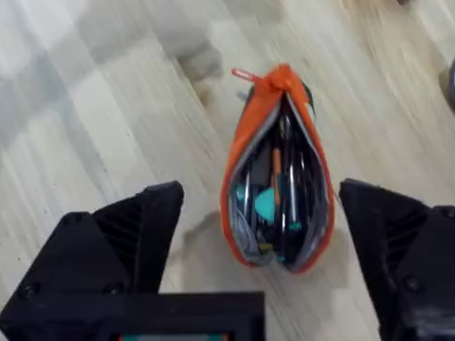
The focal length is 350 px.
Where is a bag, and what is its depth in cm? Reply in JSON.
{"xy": [277, 188], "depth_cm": 38.6}
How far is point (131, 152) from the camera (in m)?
0.416
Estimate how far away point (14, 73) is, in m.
0.419
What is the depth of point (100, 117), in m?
0.419
